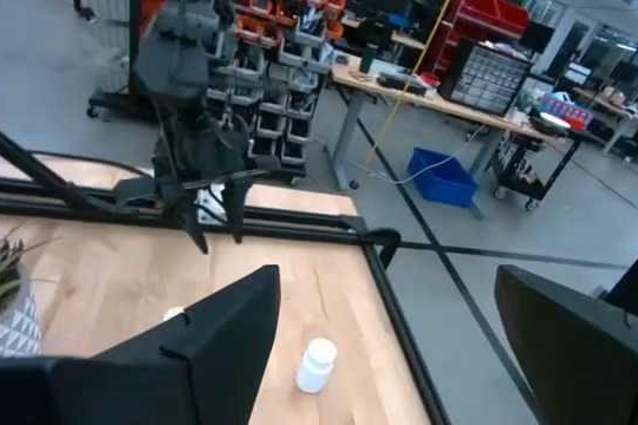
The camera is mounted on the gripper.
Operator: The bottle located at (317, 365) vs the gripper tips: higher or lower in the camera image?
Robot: Lower.
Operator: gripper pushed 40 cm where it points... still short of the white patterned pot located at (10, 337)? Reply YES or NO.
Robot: NO.
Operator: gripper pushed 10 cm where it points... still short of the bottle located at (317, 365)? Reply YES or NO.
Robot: YES.
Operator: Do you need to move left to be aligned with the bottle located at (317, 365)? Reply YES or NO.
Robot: YES.
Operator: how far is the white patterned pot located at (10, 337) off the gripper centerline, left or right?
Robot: 13.0 in to the left.
